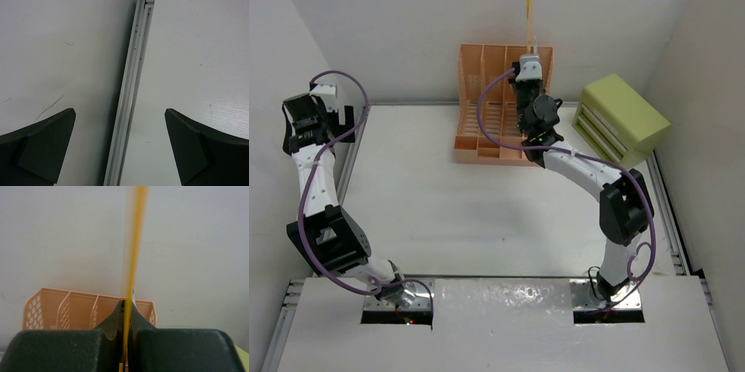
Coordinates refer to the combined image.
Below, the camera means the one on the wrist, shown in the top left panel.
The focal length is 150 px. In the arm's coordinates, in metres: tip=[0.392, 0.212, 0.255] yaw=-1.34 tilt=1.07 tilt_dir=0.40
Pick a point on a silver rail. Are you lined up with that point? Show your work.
Silver rail: pixel (132, 78)
Spot straight below the gripper: (153, 116)
Offset right in the image: about -0.060 m
Offset up in the image: about 0.114 m
Image right, in the arm's axes = (cos(yaw), sin(yaw)) = (cos(-1.34), sin(-1.34)) = (0.229, -0.973)
Image up, in the arm's axes = (-sin(yaw), cos(yaw)) = (0.973, 0.229)
Move = offset right * image right + offset up * image up = -0.060 * (0.229, -0.973) + 0.114 * (0.973, 0.229) = (0.097, 0.084) m
Goal = tip + move = (0.392, 0.212) + (0.097, 0.084) = (0.489, 0.296) m
Distance to move = sqrt(0.097^2 + 0.084^2) = 0.128 m
Lined up (within 0.02 m)? 0.128 >= 0.02, so no
